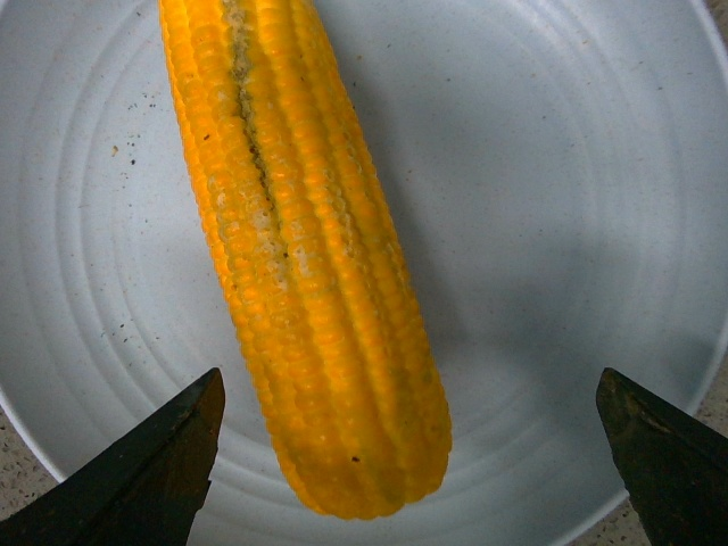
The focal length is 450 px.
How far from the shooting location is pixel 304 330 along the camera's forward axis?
0.099 m

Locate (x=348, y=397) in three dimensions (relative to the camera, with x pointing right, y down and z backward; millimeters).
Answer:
(-3, 26, -99)

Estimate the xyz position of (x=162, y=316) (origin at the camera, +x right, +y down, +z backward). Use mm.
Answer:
(-66, 12, -146)

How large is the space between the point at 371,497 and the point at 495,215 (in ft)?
0.307

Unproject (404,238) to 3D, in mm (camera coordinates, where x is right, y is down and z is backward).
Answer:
(13, -13, -148)

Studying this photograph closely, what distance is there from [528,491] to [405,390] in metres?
0.070

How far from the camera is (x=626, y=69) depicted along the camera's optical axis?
0.136m

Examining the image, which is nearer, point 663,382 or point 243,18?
point 243,18

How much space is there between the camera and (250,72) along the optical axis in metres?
0.101

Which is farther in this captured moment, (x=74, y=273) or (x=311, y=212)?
(x=74, y=273)

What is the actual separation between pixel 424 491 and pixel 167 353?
9.2 centimetres

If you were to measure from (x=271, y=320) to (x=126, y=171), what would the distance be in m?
0.081

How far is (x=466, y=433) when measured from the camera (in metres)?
0.149

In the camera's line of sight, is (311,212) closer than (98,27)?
Yes

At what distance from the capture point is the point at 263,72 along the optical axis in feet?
0.332

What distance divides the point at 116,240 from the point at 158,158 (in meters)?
0.029

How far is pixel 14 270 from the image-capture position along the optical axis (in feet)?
0.437

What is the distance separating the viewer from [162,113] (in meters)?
0.142

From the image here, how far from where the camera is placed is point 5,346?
0.130 meters

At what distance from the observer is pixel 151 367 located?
0.480 feet

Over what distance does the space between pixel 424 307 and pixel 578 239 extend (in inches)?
2.16
